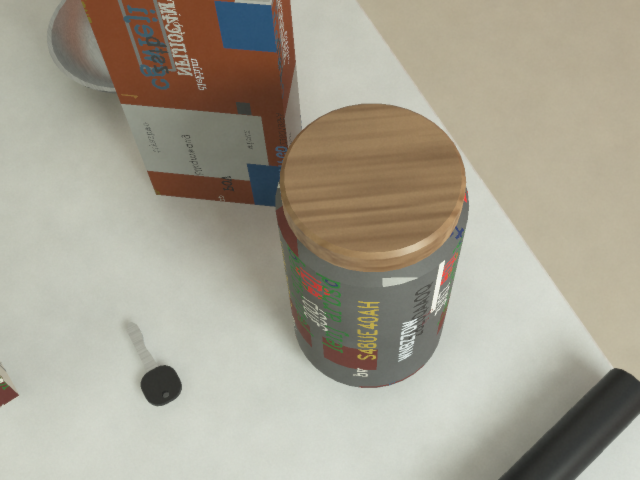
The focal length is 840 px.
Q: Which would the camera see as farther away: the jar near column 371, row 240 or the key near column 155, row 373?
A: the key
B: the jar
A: A
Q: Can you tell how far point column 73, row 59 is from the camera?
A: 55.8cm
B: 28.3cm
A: A
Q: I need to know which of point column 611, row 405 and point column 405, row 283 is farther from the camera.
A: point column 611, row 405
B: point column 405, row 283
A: A
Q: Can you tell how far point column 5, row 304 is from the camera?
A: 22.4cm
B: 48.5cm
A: B
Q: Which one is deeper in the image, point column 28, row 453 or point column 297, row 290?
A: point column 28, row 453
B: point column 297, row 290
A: A
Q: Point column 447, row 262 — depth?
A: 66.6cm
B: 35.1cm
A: B
